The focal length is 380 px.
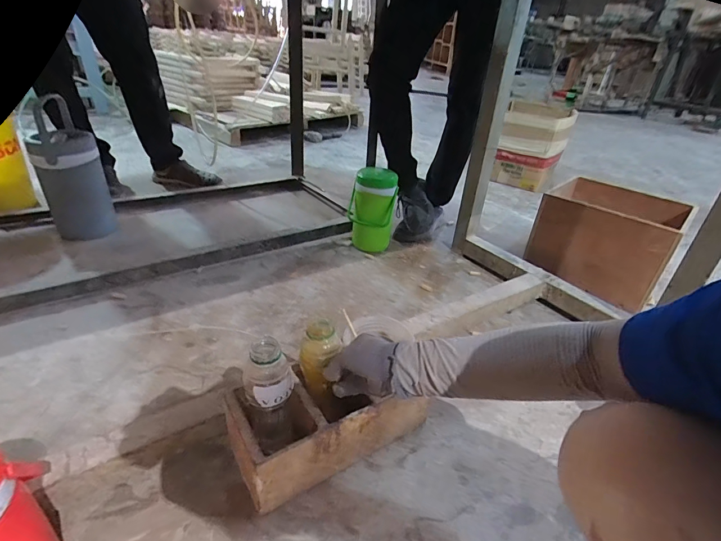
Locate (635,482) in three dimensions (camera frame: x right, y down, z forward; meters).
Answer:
(0.177, 0.137, 0.248)

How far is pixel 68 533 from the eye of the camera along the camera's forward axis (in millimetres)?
487

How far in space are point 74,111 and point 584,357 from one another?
1.509 metres

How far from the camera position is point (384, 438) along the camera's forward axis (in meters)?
0.616

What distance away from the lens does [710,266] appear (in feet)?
2.298

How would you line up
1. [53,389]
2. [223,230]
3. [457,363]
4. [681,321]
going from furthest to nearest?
[223,230] → [53,389] → [457,363] → [681,321]

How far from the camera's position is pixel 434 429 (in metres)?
0.660

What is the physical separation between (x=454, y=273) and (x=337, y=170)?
0.951 meters

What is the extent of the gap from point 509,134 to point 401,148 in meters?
0.722

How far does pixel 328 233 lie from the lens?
120.0 centimetres

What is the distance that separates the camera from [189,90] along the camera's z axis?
2156mm

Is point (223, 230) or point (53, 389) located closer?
point (53, 389)

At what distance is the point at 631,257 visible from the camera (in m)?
0.948

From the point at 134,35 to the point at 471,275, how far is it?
4.166 feet

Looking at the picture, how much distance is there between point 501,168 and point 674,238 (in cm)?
96.0

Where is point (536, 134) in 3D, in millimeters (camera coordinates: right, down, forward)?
(768, -594, 1683)

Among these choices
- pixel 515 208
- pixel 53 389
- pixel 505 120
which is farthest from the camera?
pixel 505 120

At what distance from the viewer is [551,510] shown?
1.825ft

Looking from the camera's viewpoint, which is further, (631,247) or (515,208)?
(515,208)

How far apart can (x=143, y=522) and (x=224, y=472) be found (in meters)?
0.110

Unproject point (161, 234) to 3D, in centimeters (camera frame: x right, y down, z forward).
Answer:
(-59.7, -10.9, 115.6)

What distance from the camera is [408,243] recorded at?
1261mm

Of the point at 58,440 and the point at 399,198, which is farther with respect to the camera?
the point at 399,198
